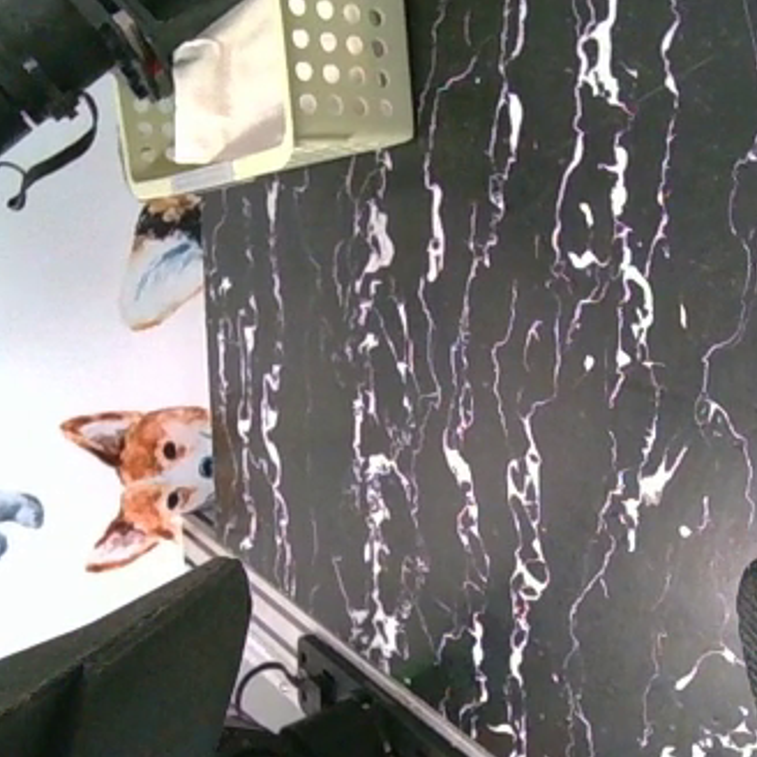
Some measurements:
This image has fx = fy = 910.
you're the gripper. is the basket at pixel (335, 10) less than 300 mm from your fingertips?
no
